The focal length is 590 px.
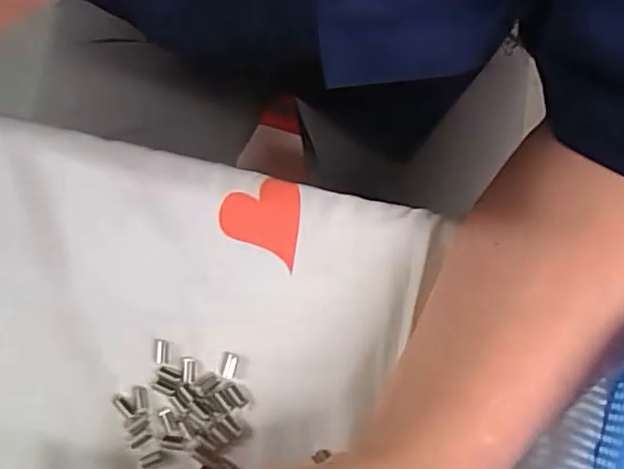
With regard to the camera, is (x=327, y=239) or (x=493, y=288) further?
(x=327, y=239)

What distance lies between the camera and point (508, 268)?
0.24m

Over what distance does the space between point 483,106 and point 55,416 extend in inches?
15.68

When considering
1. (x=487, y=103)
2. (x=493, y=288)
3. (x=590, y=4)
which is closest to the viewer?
(x=590, y=4)

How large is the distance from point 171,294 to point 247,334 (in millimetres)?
43

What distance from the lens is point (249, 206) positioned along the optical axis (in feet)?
0.99

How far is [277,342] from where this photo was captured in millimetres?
287

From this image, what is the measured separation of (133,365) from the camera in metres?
0.29

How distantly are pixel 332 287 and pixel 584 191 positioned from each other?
4.83 inches

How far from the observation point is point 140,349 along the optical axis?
0.29 m

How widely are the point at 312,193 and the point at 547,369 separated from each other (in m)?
0.14

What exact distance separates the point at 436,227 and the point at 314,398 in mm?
103

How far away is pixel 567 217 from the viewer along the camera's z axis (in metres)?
0.23

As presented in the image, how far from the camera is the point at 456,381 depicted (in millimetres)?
224

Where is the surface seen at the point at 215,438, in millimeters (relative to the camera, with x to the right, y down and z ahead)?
(-45, 94, 275)

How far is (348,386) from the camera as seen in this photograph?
281mm

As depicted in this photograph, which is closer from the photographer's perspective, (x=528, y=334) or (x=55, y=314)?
(x=528, y=334)

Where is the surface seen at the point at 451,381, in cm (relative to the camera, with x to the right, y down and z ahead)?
(5.3, 5.6, 22.5)

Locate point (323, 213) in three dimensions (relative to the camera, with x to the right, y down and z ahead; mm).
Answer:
(6, -11, 302)

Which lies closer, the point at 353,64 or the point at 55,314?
the point at 353,64

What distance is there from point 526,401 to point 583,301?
4.3 centimetres

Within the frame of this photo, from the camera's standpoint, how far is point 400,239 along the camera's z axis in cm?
29.6

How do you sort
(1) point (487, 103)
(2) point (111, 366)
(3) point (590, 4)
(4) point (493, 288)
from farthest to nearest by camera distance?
(1) point (487, 103), (2) point (111, 366), (4) point (493, 288), (3) point (590, 4)
